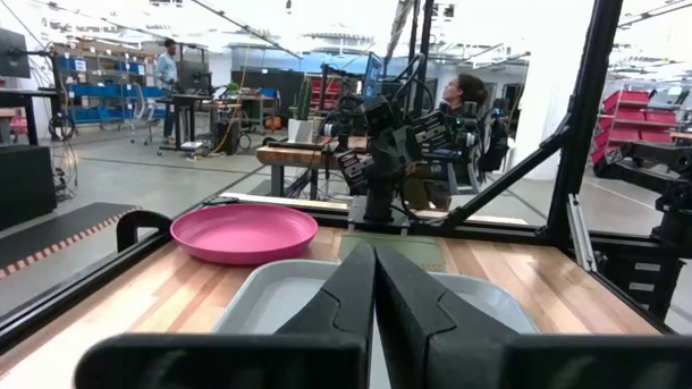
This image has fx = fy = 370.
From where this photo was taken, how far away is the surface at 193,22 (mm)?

About 5350 millimetres from the camera.

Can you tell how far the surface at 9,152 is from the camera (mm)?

Estimated at 2733 millimetres.

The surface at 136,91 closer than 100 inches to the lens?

no

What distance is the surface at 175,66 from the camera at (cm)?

The camera is 528.1 centimetres from the surface at 175,66.

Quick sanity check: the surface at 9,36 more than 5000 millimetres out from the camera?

no

